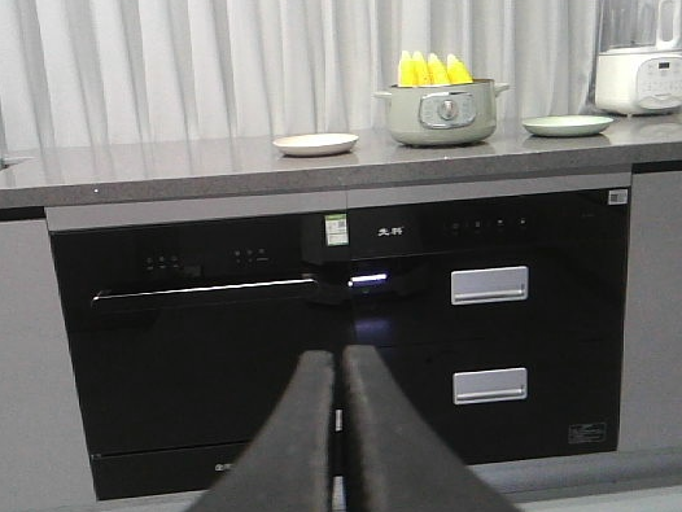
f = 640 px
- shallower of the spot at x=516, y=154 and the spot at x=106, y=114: The spot at x=516, y=154
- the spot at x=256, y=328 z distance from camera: 135 centimeters
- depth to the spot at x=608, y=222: 136 centimeters
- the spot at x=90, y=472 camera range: 142 centimeters
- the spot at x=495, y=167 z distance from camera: 130 centimeters
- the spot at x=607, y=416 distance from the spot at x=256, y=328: 81 centimeters
